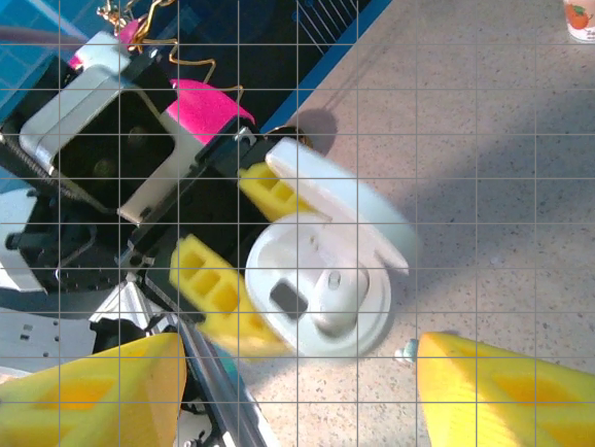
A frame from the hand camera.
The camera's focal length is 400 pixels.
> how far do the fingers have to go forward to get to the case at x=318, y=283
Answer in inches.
1.5 inches
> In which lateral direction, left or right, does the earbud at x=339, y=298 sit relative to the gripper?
right
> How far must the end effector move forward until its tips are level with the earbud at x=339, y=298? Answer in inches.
1.2 inches
